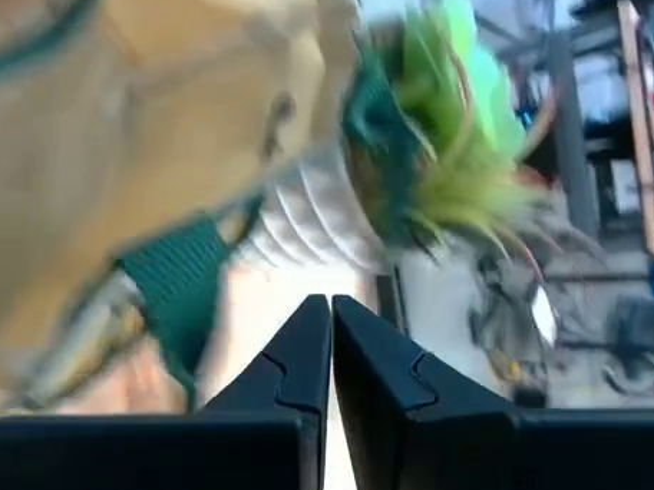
The spot at (x=313, y=287) is at a depth of 36.3cm.
The bag at (x=25, y=142) lies at roughly 20.9cm from the camera.
From the lens, the spot at (x=627, y=301) is about 269.1cm away.
Of the spot at (x=538, y=391) and the spot at (x=129, y=201), the lower depth value goes to the spot at (x=129, y=201).
The distance of the bag at (x=25, y=142) from the spot at (x=538, y=391) is about 324.2cm.
